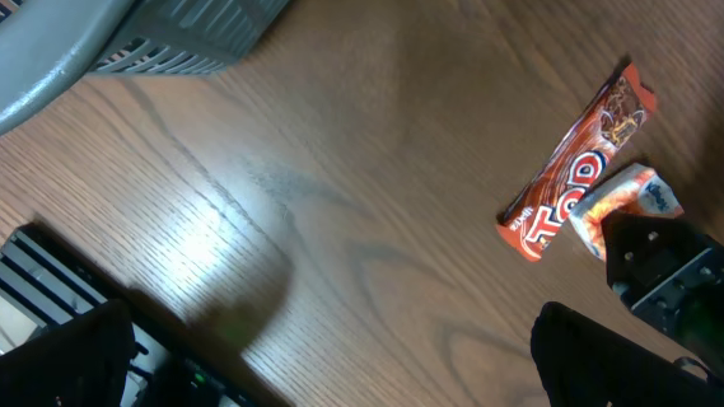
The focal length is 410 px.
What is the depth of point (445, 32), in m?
0.350
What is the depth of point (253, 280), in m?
0.377
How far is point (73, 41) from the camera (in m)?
0.113
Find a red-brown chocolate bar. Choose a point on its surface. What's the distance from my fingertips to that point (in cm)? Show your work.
Where the fingertips would meet: at (327, 325), depth ≈ 9.5 cm
Red-brown chocolate bar: at (621, 108), depth ≈ 33.6 cm
Forward = object depth - fingertip depth = 33.6 - 9.5 = 24.1 cm
Right of the fingertips ≈ 23.9 cm
Down from the fingertips ≈ -9.1 cm
Distance = √(forward² + right² + down²) = √(24.1² + 23.9² + (-9.1)²) = 35.1 cm
